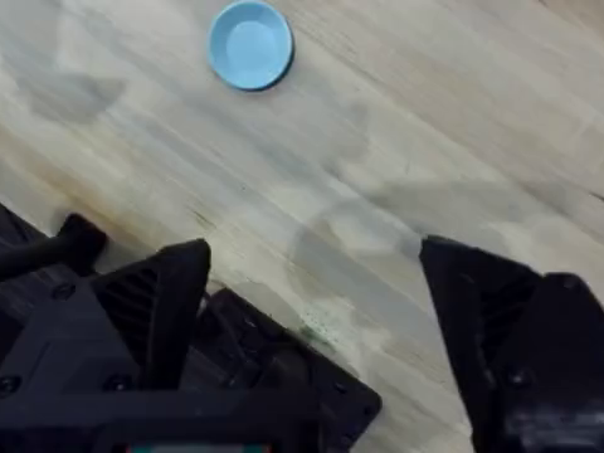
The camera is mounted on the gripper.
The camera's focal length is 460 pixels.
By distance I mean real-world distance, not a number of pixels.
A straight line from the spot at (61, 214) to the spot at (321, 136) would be 28.1 cm long.
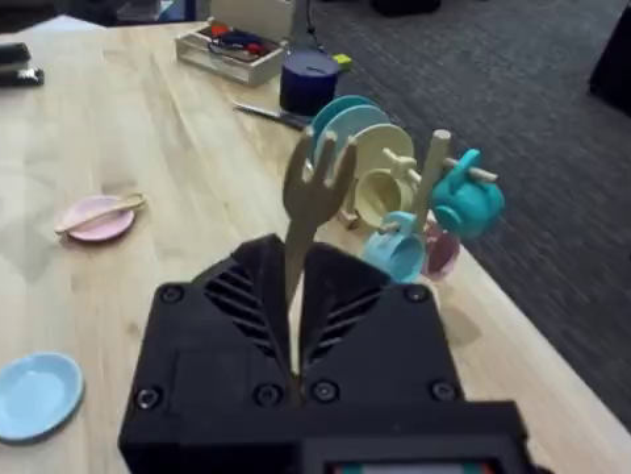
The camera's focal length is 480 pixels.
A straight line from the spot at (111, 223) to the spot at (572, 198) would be 216.3 cm long.
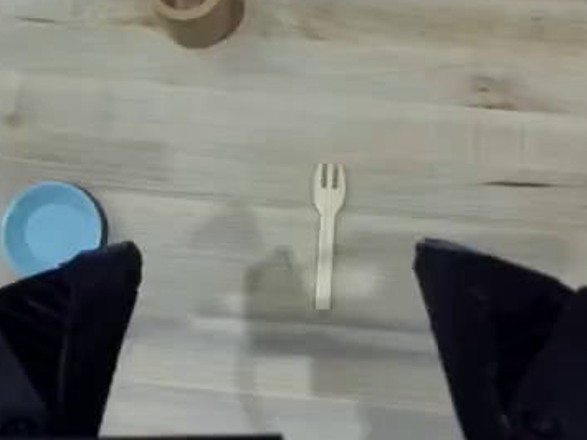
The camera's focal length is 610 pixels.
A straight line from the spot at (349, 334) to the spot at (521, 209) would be 16.5 cm long.
